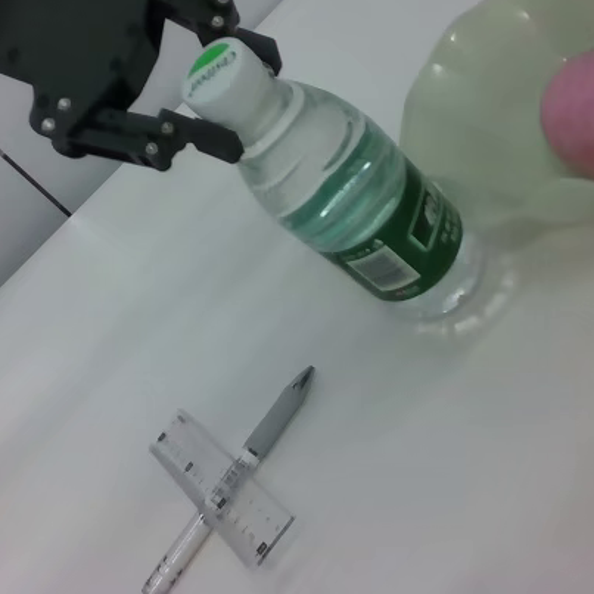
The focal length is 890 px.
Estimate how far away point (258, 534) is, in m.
0.398
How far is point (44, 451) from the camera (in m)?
0.592
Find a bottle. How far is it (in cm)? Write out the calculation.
Pixel: (322, 167)
Endpoints: (287, 227), (378, 127)
Size in pixels = sqrt((378 - 287)**2 + (227 - 127)**2) = 135 px
Actual size ~ 5.9 cm
Distance = focal length * actual size / size in pixels = 890 * 5.9 / 135 = 38.9 cm
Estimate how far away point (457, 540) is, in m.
0.357
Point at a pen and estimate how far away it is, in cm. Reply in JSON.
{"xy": [266, 435], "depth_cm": 45.6}
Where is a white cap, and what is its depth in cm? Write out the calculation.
Pixel: (229, 81)
Endpoints: (207, 120), (248, 48)
Size in pixels = sqrt((248 - 207)**2 + (120 - 48)**2) = 83 px
Actual size ~ 3.3 cm
Distance = focal length * actual size / size in pixels = 890 * 3.3 / 83 = 35.4 cm
